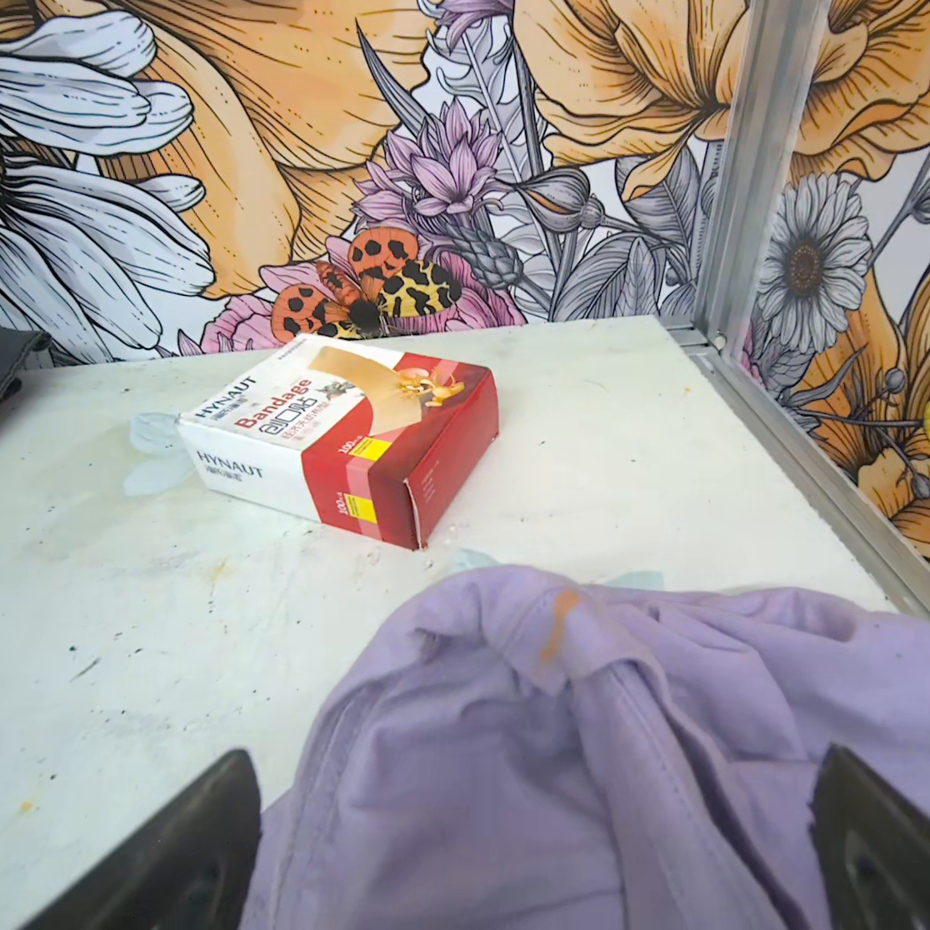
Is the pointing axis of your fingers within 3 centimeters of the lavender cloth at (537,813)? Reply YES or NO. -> NO.
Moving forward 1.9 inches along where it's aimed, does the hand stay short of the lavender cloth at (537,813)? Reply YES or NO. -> NO.
